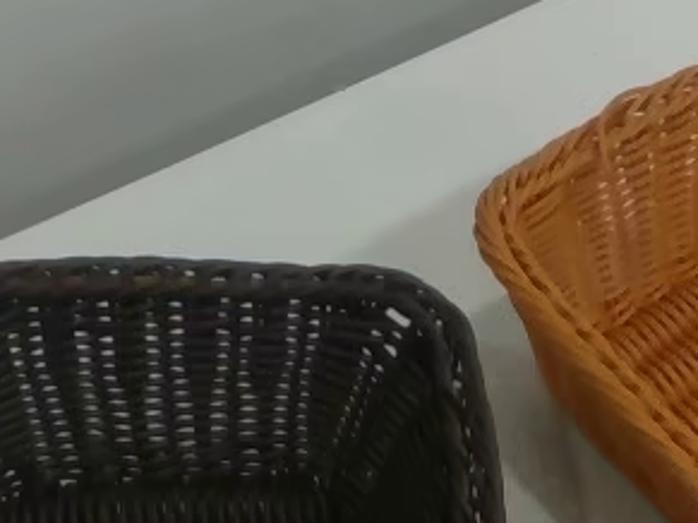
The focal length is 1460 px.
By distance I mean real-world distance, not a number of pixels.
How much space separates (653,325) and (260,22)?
0.247 m

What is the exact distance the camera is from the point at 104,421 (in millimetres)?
531

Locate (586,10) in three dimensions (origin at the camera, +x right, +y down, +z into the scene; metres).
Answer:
(0.122, -0.128, 0.769)

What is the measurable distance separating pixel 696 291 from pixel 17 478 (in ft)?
0.956

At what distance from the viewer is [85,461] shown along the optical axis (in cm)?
54.2

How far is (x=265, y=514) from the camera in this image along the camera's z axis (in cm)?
54.1

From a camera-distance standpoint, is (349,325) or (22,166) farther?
(22,166)

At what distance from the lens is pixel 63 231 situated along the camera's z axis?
25.70 inches

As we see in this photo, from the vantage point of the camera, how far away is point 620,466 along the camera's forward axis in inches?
22.12

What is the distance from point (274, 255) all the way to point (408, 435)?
16.5 centimetres

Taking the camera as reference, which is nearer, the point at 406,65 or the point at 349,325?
the point at 349,325

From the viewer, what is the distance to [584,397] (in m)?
0.531

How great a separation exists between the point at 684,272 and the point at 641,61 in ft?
0.510

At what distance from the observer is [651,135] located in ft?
1.916

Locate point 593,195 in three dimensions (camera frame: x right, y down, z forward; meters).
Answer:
(0.096, -0.026, 0.577)

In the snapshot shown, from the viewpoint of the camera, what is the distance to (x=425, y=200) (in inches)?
26.44

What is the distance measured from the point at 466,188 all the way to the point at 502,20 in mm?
127

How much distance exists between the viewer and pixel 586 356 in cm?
49.2

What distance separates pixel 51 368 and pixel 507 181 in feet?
0.590

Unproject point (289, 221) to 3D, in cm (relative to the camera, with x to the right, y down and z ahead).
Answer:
(-2.7, -1.8, 65.9)

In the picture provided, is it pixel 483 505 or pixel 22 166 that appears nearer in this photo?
pixel 483 505
